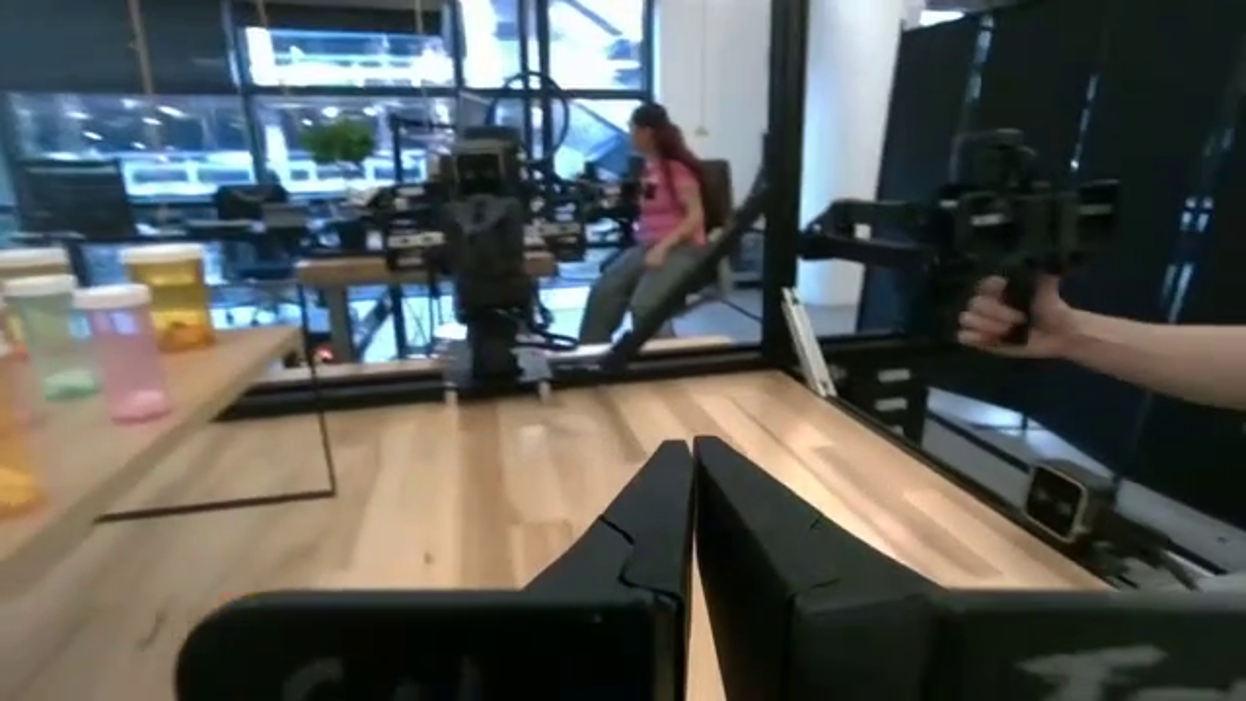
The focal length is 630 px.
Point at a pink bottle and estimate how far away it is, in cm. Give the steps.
Location: (113, 304)
Edge pixels: (110, 287), (135, 421)
Apparent span = √((135 - 110)² + (421 - 287)²) = 136 px
True span ≈ 6.2 cm
Distance = focal length × true span / apparent span = 630 × 6.2 / 136 = 28.7 cm
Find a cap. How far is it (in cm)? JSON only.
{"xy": [166, 252], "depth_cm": 39.5}
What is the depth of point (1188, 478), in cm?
216.7
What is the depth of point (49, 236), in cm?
363.4
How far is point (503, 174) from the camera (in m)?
0.579
